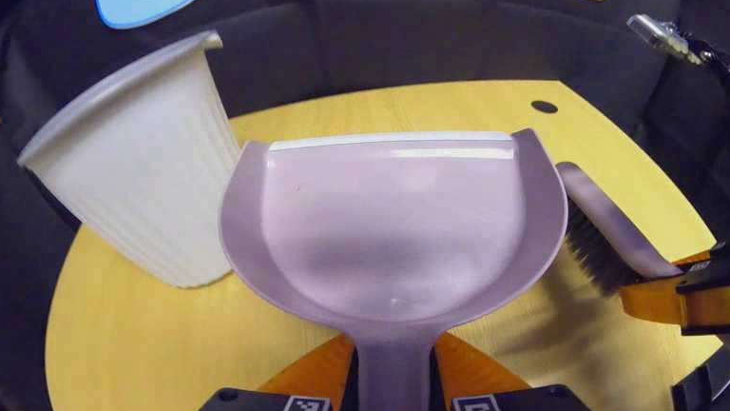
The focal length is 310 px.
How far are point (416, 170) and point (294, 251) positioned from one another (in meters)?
0.089

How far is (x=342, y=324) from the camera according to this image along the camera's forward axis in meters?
0.121

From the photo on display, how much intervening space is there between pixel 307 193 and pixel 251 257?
0.181 ft

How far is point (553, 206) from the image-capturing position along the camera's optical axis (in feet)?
0.453

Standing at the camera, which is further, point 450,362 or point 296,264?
point 296,264

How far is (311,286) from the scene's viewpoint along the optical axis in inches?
6.14

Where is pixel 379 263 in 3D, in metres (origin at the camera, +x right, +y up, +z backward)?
(0.008, -0.035, -0.158)

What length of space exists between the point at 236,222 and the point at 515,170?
168mm

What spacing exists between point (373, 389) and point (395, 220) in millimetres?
102

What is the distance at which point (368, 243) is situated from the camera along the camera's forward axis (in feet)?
0.540

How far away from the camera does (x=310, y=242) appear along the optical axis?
0.555ft

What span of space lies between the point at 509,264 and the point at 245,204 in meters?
0.154

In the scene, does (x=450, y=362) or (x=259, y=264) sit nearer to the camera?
(x=450, y=362)

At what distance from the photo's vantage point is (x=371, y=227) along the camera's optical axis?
0.168 meters

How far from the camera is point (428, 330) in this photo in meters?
0.114

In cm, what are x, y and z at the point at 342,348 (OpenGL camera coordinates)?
(-1.0, -6.7, -11.3)

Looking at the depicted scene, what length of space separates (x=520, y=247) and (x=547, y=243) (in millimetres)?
19

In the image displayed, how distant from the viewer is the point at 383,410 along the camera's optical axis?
0.088 meters

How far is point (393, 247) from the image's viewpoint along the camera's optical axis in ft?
0.530

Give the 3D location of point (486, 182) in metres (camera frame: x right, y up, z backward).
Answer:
(0.071, 0.016, -0.169)
